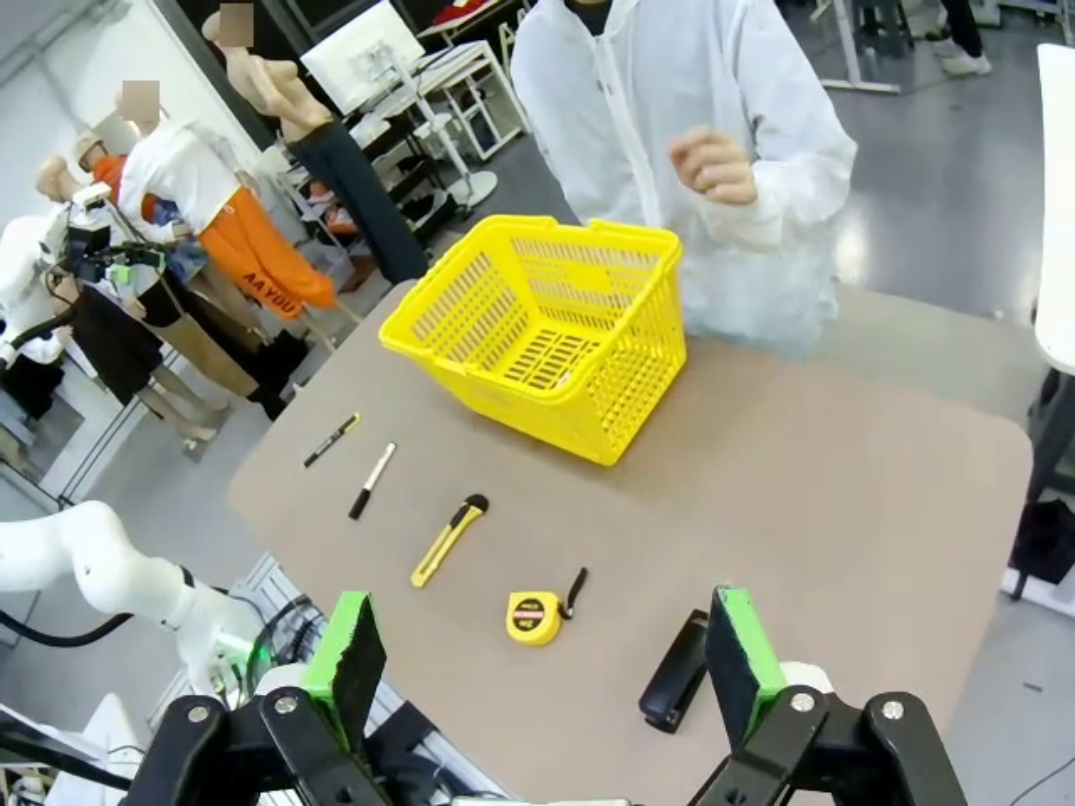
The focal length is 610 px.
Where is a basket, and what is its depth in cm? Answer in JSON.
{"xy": [546, 323], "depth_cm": 94.6}
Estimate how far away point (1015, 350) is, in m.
1.50
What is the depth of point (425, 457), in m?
0.90
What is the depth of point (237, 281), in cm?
261.1
